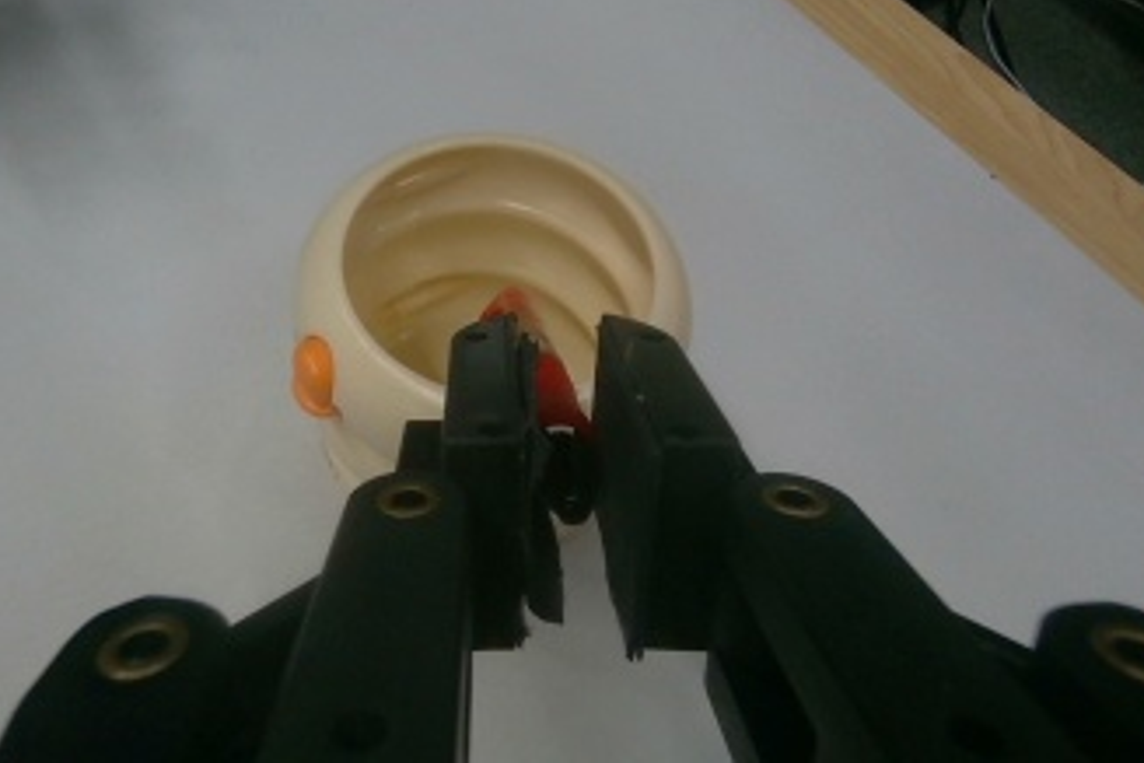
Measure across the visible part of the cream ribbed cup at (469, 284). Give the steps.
True size ~ 9.7 cm
Opposite edges: (297, 348), (652, 218)
Size in the image = sqrt((652 - 297)**2 + (348 - 218)**2) = 378 px
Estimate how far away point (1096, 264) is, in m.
0.366
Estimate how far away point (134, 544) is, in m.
0.242
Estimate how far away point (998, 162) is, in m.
0.396
